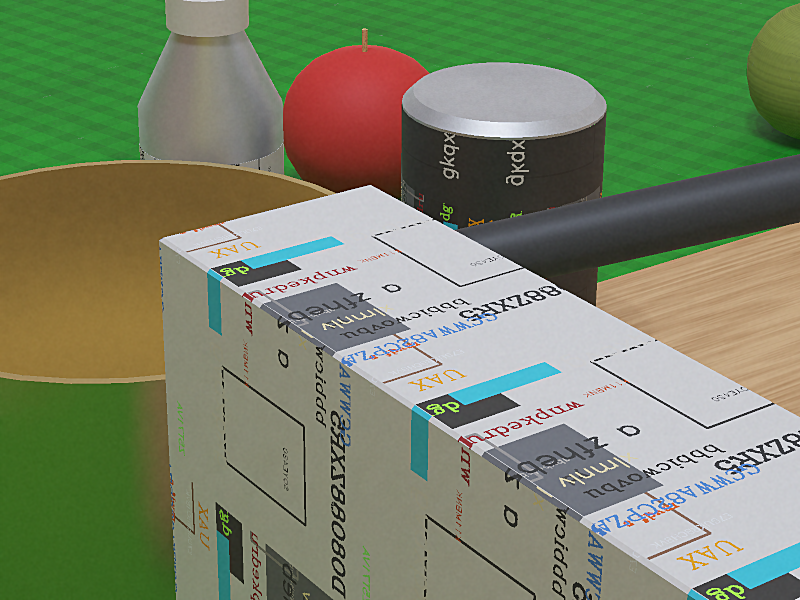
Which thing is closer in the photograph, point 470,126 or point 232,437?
point 232,437

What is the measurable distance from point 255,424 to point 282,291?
31 mm

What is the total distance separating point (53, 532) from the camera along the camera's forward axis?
1.851ft

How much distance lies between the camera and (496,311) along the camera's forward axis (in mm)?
420

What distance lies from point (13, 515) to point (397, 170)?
0.351 meters

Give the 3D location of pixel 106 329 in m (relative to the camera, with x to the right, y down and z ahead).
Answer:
(-0.106, 0.011, 0.715)

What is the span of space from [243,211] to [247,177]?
13mm

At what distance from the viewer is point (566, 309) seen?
0.421 metres

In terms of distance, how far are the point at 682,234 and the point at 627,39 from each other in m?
0.526

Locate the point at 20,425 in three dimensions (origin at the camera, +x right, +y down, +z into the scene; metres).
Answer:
(-0.105, 0.035, 0.550)

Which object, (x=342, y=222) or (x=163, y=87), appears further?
(x=163, y=87)

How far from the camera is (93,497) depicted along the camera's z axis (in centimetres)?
55.8

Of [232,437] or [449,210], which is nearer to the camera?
[232,437]

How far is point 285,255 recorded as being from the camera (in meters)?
0.446

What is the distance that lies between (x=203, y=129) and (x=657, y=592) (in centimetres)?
41.1

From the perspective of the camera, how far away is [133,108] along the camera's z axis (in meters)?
1.024

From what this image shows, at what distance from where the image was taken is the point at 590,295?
73.3cm

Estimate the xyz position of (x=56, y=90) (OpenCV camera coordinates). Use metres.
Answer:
(-0.182, -0.111, 1.049)

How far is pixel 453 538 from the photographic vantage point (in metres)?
0.381

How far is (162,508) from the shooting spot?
0.562 metres

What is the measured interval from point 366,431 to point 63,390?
0.551 ft
